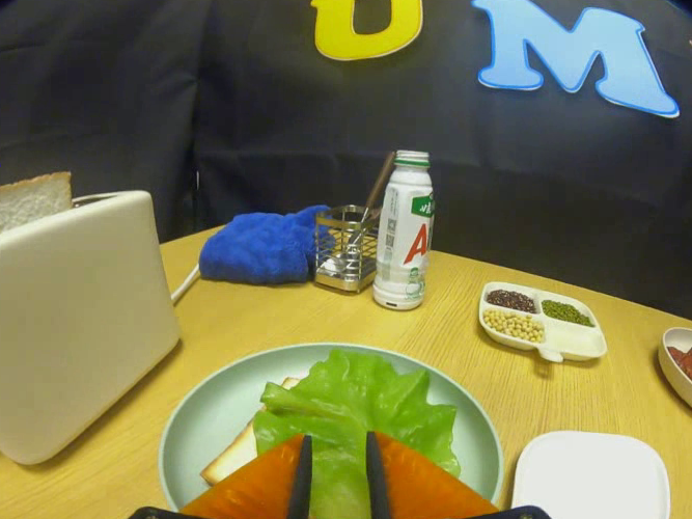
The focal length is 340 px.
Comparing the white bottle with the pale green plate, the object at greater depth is the white bottle.
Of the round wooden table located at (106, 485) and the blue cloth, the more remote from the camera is the blue cloth.
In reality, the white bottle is 6 cm wide.
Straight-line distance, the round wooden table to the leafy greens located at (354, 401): 19 cm.
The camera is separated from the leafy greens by 20 cm.
